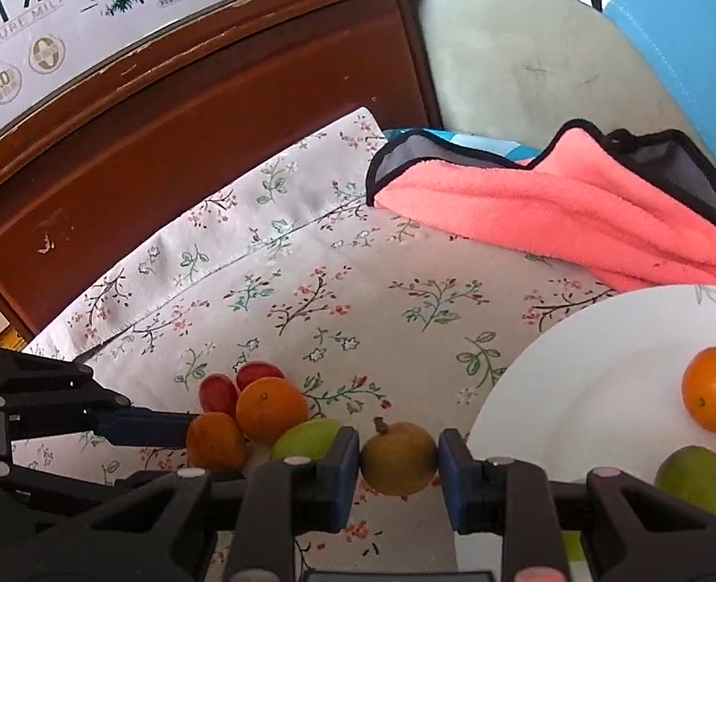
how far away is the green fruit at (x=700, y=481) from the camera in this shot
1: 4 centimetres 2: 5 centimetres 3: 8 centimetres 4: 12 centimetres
4

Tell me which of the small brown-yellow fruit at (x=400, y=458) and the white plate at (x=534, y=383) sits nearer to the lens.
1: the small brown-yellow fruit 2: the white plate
1

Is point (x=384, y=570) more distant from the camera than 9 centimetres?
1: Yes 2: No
1

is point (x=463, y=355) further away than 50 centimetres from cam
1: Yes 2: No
2

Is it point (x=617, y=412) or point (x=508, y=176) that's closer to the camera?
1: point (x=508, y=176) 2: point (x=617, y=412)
2

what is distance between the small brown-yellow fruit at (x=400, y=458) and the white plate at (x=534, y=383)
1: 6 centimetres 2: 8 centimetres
2

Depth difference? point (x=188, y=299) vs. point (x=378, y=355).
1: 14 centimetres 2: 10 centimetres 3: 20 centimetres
2

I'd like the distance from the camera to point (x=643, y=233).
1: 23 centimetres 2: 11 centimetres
1

